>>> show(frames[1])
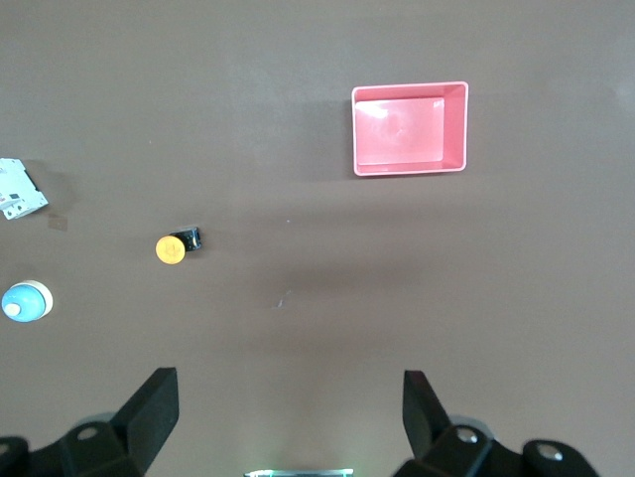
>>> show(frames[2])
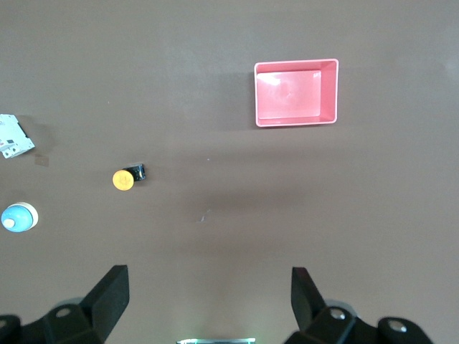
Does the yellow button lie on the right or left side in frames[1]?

Left

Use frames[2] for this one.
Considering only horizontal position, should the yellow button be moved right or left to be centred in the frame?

Right

